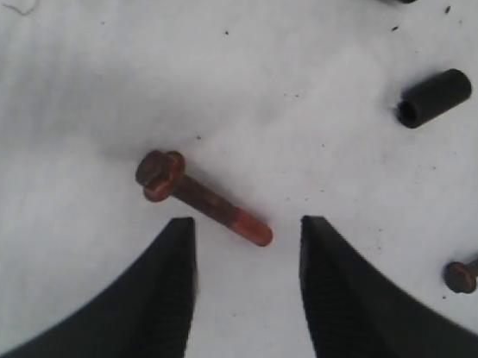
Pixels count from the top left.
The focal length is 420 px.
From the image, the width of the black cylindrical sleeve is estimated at 1.9 cm.
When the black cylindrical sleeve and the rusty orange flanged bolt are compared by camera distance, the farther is the black cylindrical sleeve.
